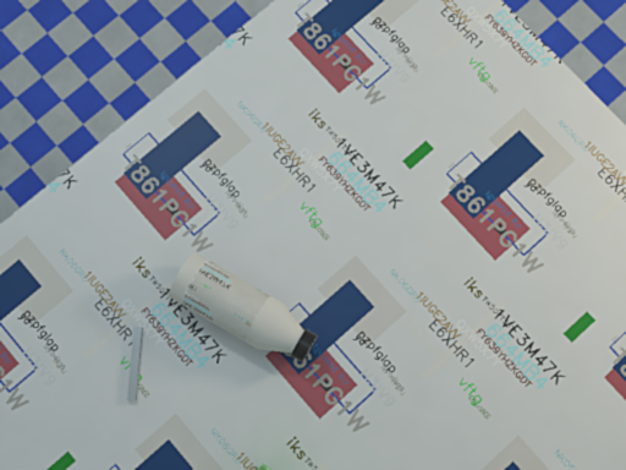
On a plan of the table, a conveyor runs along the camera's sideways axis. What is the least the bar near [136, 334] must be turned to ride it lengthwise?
87°
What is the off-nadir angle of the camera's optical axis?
11°
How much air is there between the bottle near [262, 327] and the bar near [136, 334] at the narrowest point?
0.043 meters
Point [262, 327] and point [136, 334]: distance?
0.135 meters
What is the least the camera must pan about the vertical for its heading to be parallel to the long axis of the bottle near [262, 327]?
60°
